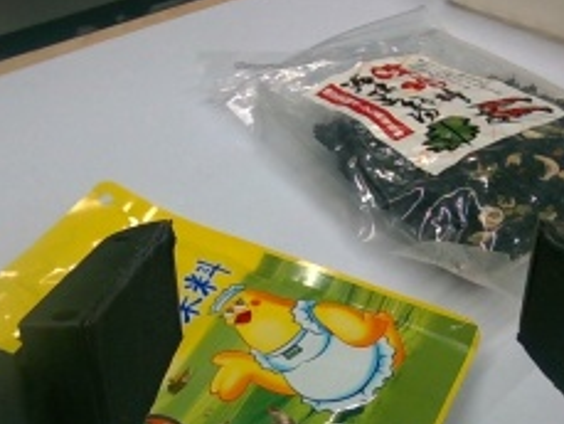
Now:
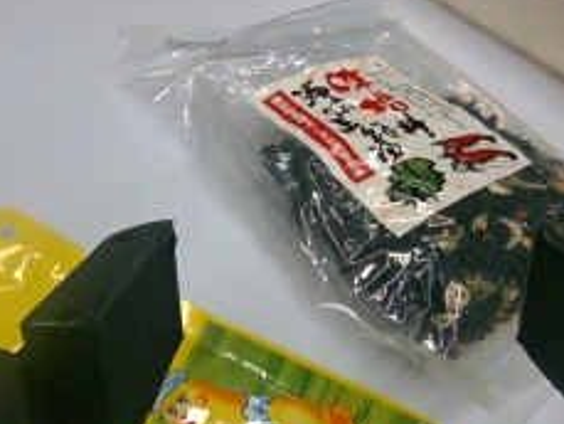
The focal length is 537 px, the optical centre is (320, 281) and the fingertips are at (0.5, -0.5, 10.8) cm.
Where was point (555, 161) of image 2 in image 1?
out of view
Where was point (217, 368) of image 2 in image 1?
[271, 283]
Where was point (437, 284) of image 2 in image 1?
[472, 209]
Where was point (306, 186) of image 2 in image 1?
[351, 146]
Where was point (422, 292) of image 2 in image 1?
[458, 216]
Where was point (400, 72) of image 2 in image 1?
[440, 63]
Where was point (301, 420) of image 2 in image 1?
[345, 318]
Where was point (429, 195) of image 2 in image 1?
[463, 142]
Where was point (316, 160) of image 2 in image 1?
[360, 127]
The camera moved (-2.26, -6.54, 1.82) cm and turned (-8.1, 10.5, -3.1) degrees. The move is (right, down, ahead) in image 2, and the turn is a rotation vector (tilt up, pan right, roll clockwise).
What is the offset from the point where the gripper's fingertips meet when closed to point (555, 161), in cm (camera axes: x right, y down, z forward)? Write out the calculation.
Match in image 1: out of view, so can't triangulate
Estimated depth: about 29.3 cm
Right of the camera = (x - centre x) * depth / focal length = (555 - 320) * 29.3 / 537 = 12.8 cm
Down from the camera = (y - centre y) * depth / focal length = (161 - 281) * 29.3 / 537 = -6.5 cm
From the fingertips = (right, down, depth) - fingertips = (12.8, -6.5, 29.3) - (0.5, -0.5, 10.8) = (12.3, -6.0, 18.5) cm
Would closing now pinch that exact spot? no
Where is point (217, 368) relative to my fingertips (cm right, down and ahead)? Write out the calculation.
Match in image 1: (271, 283)
Lens distortion: small
Corrected for the turn = (271, 283) rotated by (8.1, -10.5, 3.1) degrees = (170, 200)
Shift in y = 200 - 368 = -168 px
Pixels from centre = 200 - 281 = -81 px
Depth = (focal length * move down - pixels from centre * move ahead) / shift = (537 * (-6.54) - (-81) * 1.82) / (-168) = (-3511.98 - (-147.42)) / (-168) = -3364.56 / (-168) = 20.0 cm
Right of the camera = (x - centre x) * depth / focal length = (217 - 320) * 20.0 / 537 = -3.8 cm
Down from the camera = (y - centre y) * depth / focal length = (368 - 281) * 20.0 / 537 = 3.2 cm
From the fingertips = (right, down, depth) - fingertips = (-3.8, 3.2, 20.0) - (0.5, -0.5, 10.8) = (-4.3, 3.7, 9.2) cm
Would closing now pinch that exact spot? no
